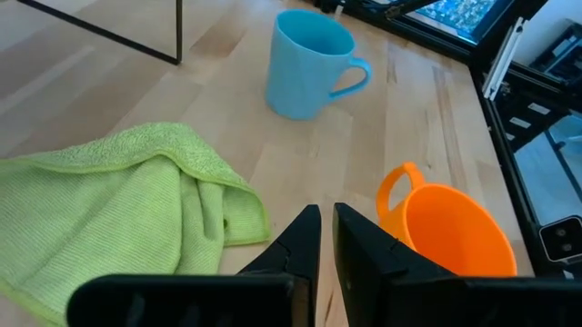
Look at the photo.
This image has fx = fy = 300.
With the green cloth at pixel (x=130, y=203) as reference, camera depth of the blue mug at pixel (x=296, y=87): farther.
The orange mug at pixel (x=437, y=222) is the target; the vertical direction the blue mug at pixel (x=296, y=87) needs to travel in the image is down.
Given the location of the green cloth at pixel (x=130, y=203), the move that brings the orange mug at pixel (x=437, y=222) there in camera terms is 0.237 meters to the left, 0.018 meters up and 0.027 meters back.
